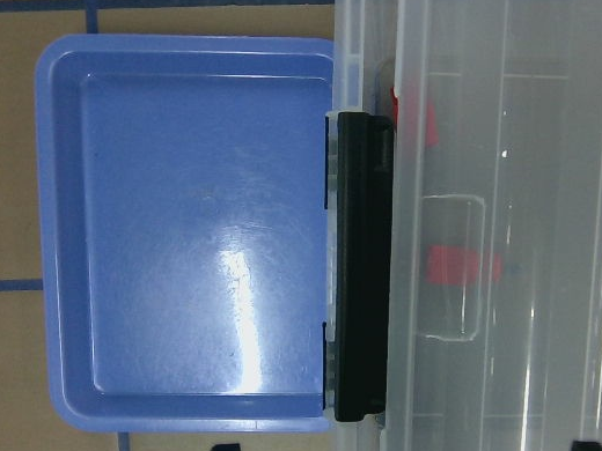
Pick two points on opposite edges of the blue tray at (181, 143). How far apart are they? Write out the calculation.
Physical size ≈ 33.0 cm
Edge pixels: (184, 37), (184, 429)
Size in pixels = 429 - 37 = 392 px
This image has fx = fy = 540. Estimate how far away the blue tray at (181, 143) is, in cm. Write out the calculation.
Distance from the camera = focal length · physical size / size in pixels = 540 · 33.0 / 392 = 45.5 cm
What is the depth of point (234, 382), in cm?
48.7
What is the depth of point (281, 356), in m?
0.486
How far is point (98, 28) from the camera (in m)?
0.456
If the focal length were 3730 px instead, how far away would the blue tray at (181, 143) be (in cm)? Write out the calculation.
Distance from the camera = focal length · physical size / size in pixels = 3730 · 33.0 / 392 = 314.0 cm
